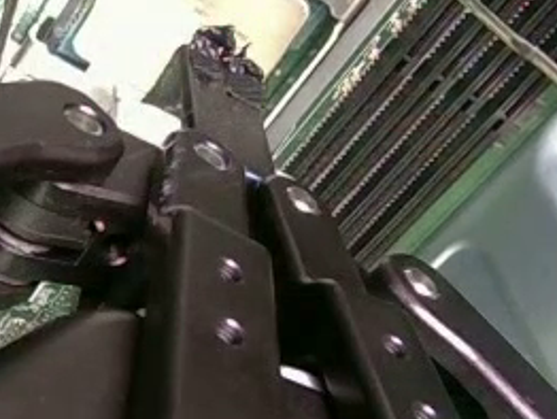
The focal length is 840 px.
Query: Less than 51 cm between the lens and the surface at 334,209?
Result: Yes.
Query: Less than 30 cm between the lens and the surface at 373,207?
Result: Yes.
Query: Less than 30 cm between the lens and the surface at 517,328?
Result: Yes.
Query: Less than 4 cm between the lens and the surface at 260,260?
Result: No.
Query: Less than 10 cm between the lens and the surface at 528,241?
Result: No.
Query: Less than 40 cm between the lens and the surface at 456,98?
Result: Yes.
